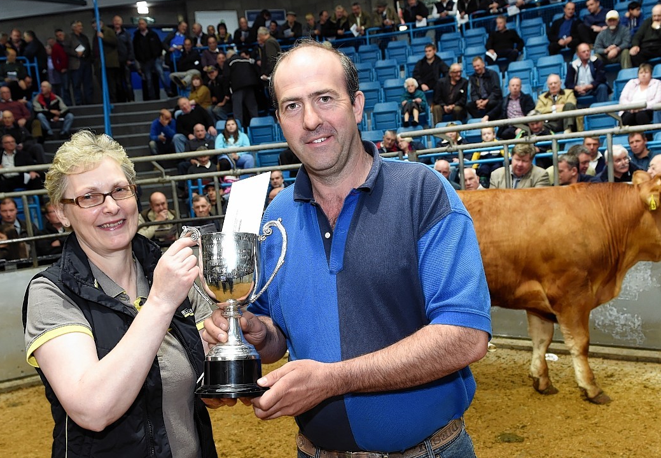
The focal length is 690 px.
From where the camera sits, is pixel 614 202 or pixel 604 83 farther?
pixel 604 83

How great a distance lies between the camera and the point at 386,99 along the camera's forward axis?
48.5 feet

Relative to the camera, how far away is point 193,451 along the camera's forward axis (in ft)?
6.44

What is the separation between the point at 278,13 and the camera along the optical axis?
1968 centimetres

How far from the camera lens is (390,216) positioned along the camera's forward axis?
1692mm

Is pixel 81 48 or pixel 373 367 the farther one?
pixel 81 48

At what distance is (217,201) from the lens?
8174mm

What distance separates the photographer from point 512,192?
217 inches

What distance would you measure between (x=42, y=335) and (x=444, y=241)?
102 cm

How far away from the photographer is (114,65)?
15696 millimetres

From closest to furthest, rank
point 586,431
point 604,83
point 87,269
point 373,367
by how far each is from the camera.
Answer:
point 373,367
point 87,269
point 586,431
point 604,83

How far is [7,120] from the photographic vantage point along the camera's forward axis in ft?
41.0

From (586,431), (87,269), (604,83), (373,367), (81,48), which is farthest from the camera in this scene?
(81,48)

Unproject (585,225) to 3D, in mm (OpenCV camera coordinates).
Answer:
(1949, -24, 5192)

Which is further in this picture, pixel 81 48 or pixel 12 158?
pixel 81 48

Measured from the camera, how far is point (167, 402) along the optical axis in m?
1.91

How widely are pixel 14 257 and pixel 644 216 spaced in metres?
6.34

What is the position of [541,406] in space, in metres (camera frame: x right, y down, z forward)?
(1.62, 1.36, 5.17)

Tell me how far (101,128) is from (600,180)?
470 inches

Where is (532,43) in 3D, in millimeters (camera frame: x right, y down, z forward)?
(4010, -3662, 13633)

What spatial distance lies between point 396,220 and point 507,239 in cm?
383

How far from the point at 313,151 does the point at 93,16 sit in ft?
67.3

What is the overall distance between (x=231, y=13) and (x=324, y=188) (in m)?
19.9
